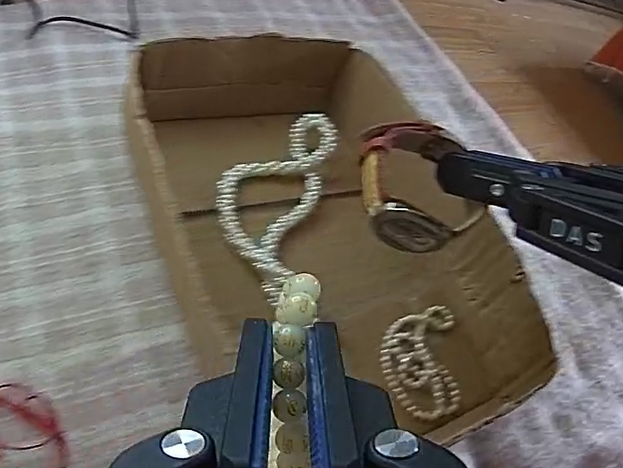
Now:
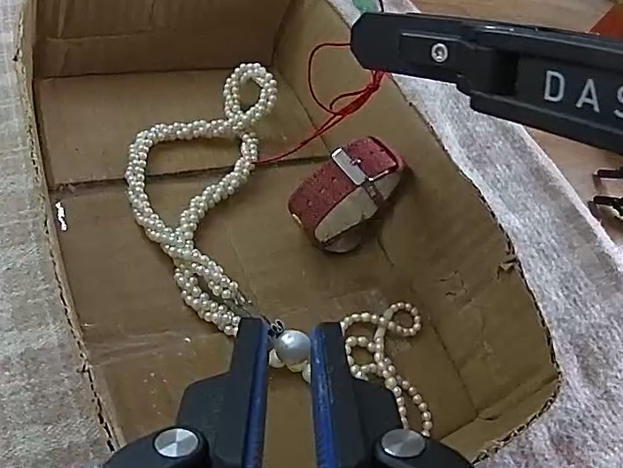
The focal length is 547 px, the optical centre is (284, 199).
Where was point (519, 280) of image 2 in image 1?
[526, 289]
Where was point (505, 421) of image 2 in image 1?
[515, 398]
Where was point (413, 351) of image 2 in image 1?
[445, 343]
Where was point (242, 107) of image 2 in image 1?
[307, 150]
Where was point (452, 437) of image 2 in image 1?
[474, 412]
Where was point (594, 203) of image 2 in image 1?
hidden
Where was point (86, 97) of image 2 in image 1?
[177, 138]
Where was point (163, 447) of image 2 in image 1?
on the gripper
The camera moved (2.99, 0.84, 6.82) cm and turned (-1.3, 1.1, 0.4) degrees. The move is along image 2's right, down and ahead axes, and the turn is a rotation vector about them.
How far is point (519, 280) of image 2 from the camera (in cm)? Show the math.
In image 1: (526, 289)
Lens distortion: too large to triangulate
Estimated depth ≈ 21.1 cm
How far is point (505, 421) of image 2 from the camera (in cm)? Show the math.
In image 1: (515, 398)
Lens distortion: too large to triangulate
Estimated depth ≈ 18.5 cm
